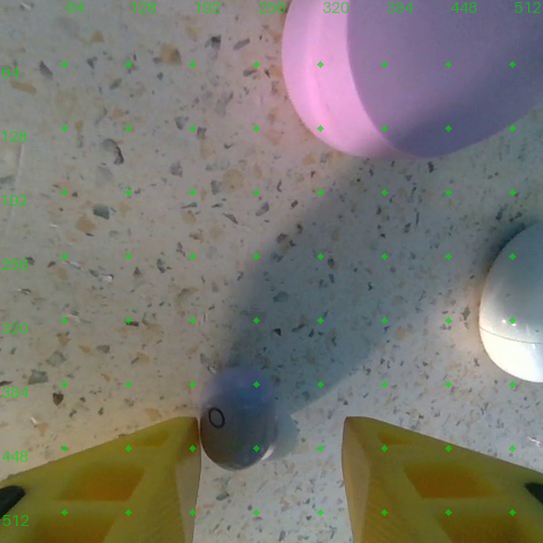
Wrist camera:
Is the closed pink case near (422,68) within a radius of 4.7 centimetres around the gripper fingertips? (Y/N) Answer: N
